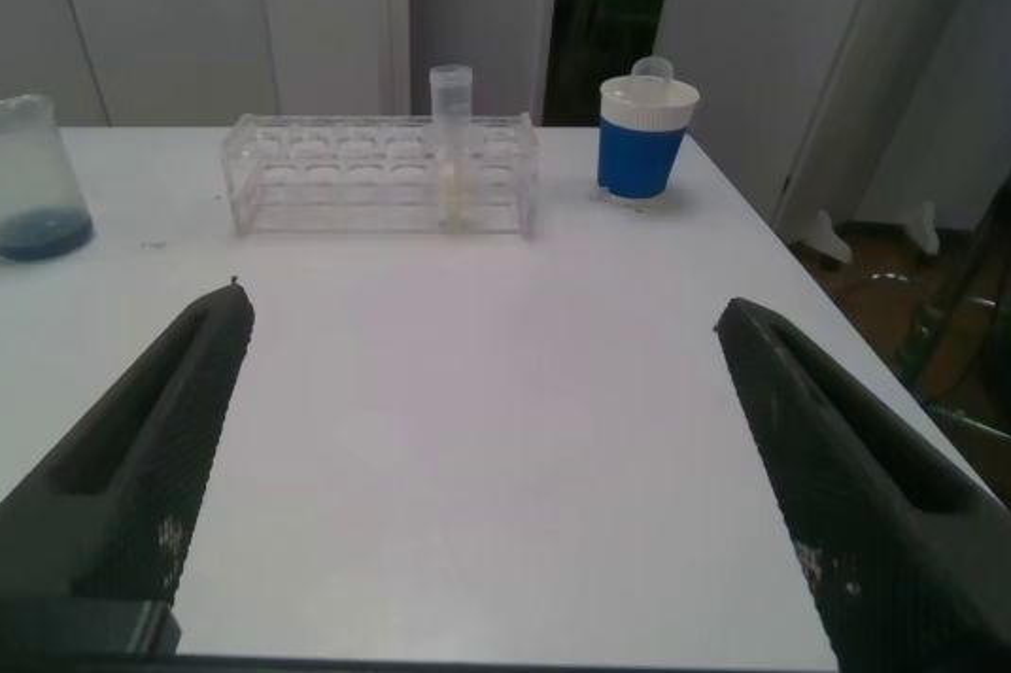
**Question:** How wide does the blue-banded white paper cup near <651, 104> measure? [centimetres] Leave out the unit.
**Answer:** 6.4

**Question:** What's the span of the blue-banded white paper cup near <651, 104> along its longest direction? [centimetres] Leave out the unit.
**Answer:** 9.4

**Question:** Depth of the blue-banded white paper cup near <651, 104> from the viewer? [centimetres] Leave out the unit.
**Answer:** 47.7

